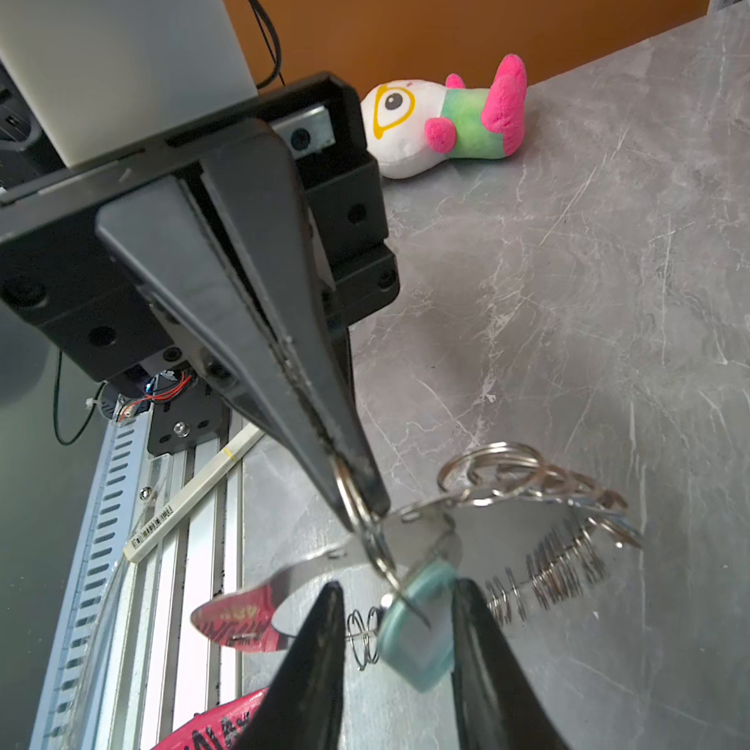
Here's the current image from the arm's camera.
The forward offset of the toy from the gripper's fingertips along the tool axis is 0.423 meters.
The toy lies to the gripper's right.
